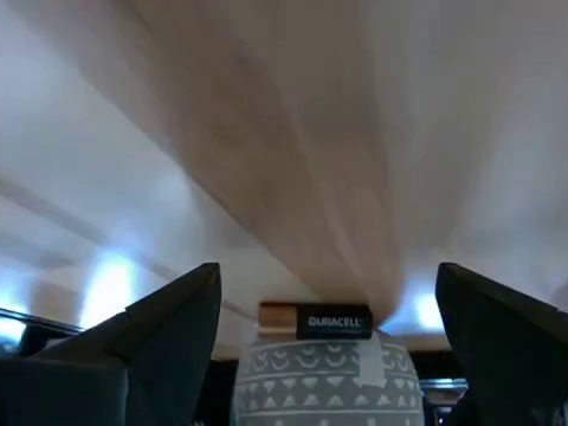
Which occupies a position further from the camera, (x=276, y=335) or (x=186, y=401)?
(x=276, y=335)

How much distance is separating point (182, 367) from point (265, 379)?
0.302ft

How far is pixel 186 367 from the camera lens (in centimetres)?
8.1

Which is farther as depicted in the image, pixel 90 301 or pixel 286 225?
pixel 90 301

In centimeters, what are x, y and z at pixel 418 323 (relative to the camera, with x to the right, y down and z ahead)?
(6.9, 5.7, 19.4)

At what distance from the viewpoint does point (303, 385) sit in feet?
0.51

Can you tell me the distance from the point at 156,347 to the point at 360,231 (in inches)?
2.29

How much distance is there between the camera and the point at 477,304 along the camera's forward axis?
84 millimetres

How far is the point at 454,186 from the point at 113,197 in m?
0.08

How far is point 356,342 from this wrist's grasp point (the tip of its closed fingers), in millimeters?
69

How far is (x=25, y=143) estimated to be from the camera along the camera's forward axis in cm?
7.1

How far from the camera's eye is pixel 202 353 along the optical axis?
0.09 metres

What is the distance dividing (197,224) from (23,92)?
0.158ft

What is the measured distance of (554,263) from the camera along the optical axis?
123 mm

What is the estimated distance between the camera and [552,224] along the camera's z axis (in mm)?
98

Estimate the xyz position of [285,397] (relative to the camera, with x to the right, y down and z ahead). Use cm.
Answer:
(0.1, 7.5, 15.4)

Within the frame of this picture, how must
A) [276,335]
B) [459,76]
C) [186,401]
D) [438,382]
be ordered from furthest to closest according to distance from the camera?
1. [438,382]
2. [276,335]
3. [186,401]
4. [459,76]

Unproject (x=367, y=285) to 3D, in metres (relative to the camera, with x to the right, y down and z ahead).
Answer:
(0.031, 0.027, 0.142)

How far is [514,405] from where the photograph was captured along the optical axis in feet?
0.24

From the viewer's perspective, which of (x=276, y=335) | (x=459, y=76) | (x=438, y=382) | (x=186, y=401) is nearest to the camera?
(x=459, y=76)

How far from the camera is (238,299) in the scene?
159 millimetres

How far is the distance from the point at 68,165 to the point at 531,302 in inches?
3.88

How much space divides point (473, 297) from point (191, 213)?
6.9 centimetres

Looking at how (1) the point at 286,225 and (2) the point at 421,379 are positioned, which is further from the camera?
(2) the point at 421,379

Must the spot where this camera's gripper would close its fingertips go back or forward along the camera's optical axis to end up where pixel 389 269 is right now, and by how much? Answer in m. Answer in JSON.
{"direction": "forward", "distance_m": 0.018}

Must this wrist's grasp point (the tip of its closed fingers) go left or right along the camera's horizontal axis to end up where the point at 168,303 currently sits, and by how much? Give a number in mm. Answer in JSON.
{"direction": "left", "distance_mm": 37}

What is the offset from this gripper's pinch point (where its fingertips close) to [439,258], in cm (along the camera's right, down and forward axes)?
(3.6, -0.6, 1.0)
